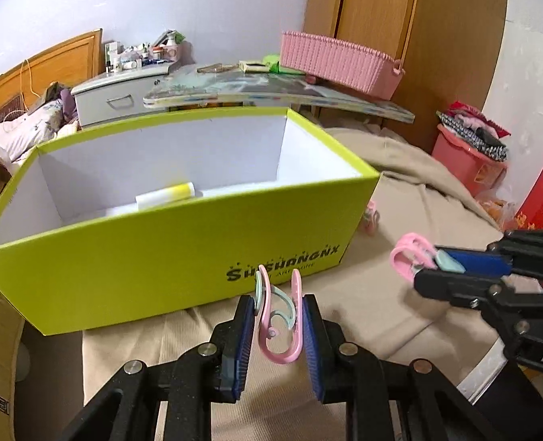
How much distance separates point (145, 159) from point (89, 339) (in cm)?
17.4

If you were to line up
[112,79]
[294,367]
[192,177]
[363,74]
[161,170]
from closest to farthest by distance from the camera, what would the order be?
1. [294,367]
2. [161,170]
3. [192,177]
4. [363,74]
5. [112,79]

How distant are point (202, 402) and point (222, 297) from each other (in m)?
0.123

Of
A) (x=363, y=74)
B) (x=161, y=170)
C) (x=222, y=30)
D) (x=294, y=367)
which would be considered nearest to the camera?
(x=294, y=367)

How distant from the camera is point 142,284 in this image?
130 millimetres

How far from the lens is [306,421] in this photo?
116 millimetres

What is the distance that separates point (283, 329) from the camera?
16.7 centimetres

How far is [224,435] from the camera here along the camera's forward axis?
4.13 inches

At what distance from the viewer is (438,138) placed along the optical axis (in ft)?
2.331

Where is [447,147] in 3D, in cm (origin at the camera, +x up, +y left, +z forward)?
(26.3, -59.7, 66.0)

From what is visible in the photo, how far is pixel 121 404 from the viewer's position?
45 mm

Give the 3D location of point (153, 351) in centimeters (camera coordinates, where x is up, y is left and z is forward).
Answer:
(-8.9, 8.3, 13.9)

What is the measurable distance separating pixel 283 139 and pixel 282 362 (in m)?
0.230

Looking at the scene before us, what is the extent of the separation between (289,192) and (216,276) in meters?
0.071

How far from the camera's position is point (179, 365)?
0.066 meters

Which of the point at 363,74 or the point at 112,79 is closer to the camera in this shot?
the point at 363,74

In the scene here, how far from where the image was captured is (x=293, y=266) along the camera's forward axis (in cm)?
18.2

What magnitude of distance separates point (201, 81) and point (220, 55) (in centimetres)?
84.4

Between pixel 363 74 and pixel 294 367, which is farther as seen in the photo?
pixel 363 74

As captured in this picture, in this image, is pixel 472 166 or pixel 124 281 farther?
pixel 472 166

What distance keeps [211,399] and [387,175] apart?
38.7cm

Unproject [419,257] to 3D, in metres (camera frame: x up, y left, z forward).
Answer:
(-0.019, -0.082, 0.118)

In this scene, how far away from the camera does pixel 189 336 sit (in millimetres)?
152
